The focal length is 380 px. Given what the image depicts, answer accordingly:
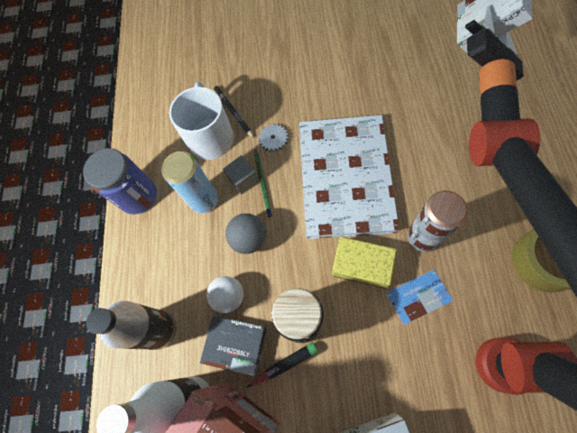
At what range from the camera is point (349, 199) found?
647mm

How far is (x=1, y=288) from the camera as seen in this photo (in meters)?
1.422

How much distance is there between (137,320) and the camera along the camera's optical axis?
19.47 inches

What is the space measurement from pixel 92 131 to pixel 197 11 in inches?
39.76

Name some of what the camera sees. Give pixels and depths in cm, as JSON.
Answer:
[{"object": "book", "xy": [346, 178], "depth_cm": 66.1}, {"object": "bottle", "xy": [150, 407], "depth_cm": 41.0}, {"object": "marker", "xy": [286, 363], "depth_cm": 56.6}, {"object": "card", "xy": [418, 297], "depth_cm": 59.8}]

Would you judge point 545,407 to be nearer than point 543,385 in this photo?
No

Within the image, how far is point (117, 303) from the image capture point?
0.503 m

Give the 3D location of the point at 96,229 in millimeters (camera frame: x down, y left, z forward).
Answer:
(50, 735, 1469)

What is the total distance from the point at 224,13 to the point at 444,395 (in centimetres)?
84.1

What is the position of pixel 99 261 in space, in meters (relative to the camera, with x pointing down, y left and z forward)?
(0.166, 0.702, 1.424)

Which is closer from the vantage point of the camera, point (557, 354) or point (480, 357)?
point (557, 354)

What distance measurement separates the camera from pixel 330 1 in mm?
823

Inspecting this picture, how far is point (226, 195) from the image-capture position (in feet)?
2.256

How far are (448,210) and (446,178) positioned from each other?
180 millimetres

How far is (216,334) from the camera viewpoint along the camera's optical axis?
581 mm

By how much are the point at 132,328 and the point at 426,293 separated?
42.9 cm

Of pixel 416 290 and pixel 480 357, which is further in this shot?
pixel 416 290

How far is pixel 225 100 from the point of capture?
0.746 metres
